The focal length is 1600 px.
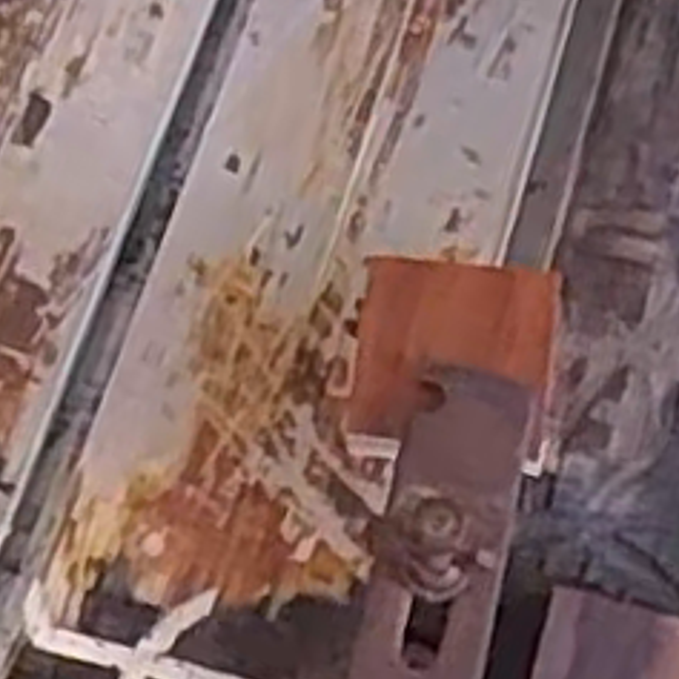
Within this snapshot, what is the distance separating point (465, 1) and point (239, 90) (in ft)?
0.23

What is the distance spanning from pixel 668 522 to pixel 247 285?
0.410 feet

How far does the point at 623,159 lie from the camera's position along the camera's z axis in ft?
1.44

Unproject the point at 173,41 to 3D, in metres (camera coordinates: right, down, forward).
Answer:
(-0.047, -0.085, 0.458)

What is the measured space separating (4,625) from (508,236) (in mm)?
166

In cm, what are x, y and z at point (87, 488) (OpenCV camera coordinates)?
(-6.3, 3.7, 40.1)

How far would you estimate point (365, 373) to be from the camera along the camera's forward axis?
15.51 inches

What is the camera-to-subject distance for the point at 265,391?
16.23 inches

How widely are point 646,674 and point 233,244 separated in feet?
0.51

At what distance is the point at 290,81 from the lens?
17.80 inches

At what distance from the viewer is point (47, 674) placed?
0.38 meters

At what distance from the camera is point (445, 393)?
0.38 metres

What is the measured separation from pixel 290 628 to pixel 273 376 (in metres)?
0.07

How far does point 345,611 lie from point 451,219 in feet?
0.37

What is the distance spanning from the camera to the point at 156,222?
1.465 ft

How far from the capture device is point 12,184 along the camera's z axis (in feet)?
1.44

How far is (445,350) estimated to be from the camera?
0.39 metres

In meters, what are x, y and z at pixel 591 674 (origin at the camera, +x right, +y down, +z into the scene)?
(0.058, 0.077, 0.366)
